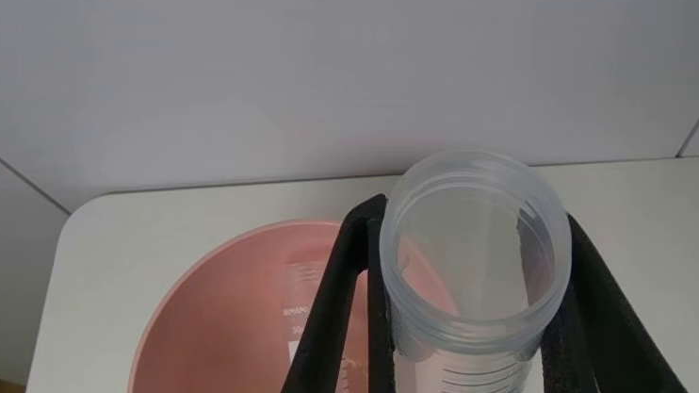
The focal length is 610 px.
**Distance from the point at (29, 9) to the point at (153, 57)?
a. 5 cm b. 3 cm c. 7 cm**
a.

**the camera and the point at (153, 57) more than 70 cm apart?
a. Yes b. No**
b.

**In this picture, how far from the camera is the point at (312, 208)?
a. 39 cm b. 18 cm**
a.

